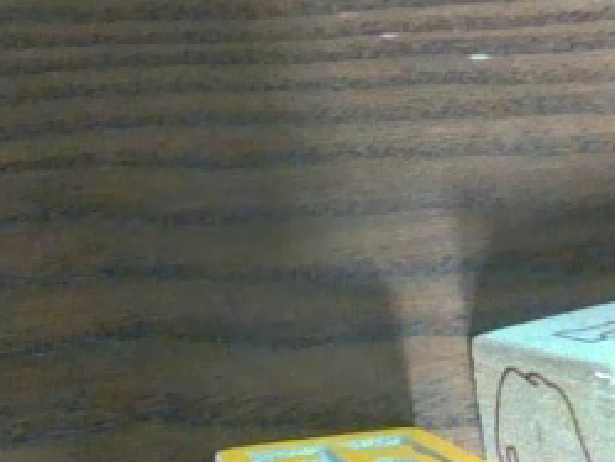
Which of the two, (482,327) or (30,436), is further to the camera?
(482,327)

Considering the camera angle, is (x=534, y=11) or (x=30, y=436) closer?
(x=30, y=436)

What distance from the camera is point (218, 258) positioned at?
0.345ft

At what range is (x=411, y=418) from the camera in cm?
11.4

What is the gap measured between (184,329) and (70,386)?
16 millimetres

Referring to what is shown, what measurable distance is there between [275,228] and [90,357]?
0.097 ft

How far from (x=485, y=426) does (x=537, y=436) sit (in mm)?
12

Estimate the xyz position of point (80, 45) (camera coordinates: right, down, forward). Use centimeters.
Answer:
(-2.9, -2.3, 10.0)

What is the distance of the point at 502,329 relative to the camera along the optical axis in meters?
0.117

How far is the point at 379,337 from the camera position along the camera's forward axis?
112 mm

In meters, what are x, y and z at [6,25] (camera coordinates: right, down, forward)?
(-0.037, -0.025, 0.097)

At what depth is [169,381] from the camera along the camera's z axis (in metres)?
0.103

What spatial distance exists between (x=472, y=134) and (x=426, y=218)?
0.013 metres

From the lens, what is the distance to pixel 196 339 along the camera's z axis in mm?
104

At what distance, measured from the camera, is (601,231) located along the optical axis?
0.407 feet

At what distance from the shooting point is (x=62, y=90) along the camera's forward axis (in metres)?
0.099

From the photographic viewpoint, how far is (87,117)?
100mm

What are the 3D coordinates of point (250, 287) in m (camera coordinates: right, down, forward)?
(-0.008, 0.008, 0.107)
